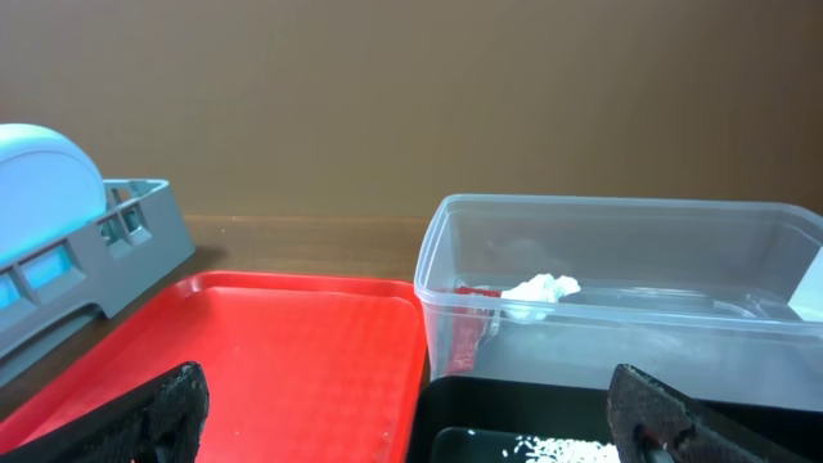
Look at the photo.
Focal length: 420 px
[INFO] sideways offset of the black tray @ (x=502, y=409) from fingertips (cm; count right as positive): 6
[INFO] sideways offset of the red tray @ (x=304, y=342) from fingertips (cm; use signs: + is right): -10
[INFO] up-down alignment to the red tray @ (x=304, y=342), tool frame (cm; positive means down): 19
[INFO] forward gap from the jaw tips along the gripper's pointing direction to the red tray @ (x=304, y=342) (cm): 24
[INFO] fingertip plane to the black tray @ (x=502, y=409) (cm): 14
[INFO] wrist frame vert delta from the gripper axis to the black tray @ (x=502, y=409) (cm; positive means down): 16
